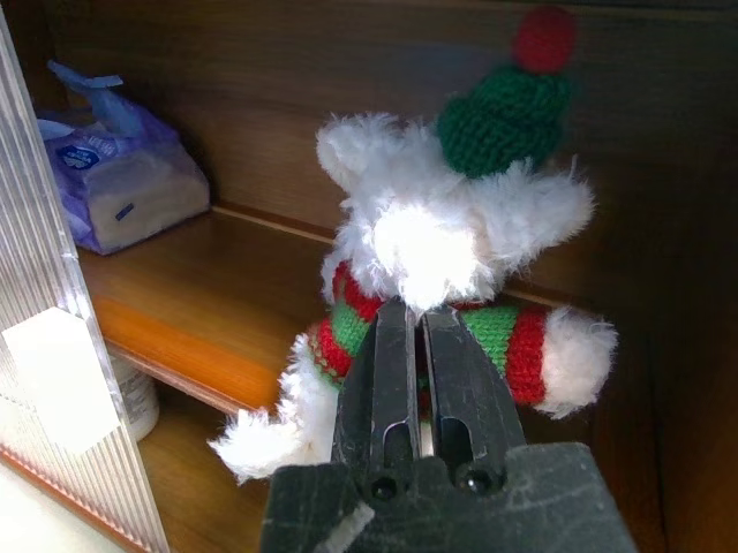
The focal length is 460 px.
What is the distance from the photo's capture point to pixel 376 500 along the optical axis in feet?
0.201

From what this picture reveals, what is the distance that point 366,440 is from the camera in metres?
0.072

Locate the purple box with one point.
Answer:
(117, 173)

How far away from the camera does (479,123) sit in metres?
0.115

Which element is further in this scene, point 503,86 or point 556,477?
point 503,86

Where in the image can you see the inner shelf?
[208, 311]

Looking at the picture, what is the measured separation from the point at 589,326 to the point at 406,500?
7.7cm

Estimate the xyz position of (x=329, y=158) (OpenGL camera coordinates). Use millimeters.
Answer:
(-10, 35, -133)

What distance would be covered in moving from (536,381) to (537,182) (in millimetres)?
52

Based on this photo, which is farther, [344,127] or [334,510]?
[344,127]

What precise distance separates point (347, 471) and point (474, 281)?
0.237 feet

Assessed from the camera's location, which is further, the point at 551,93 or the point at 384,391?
the point at 551,93

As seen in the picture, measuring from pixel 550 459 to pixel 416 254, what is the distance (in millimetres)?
64

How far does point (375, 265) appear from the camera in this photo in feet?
0.398

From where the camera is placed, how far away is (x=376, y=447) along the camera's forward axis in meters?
0.070

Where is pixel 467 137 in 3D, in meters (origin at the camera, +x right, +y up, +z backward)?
(0.027, 0.036, -0.117)

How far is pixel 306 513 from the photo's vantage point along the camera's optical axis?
0.060m

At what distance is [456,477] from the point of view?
6.2 cm

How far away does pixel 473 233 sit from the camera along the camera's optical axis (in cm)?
11.9
